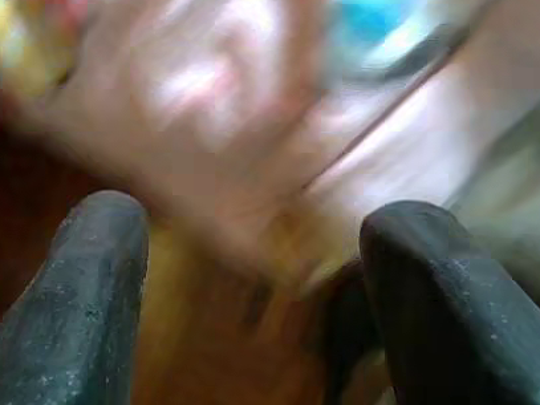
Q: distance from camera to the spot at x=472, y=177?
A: 23.9 centimeters
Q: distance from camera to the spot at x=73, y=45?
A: 27.9 centimeters
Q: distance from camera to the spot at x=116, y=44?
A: 27.2 centimeters
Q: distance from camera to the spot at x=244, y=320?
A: 69.7 centimeters
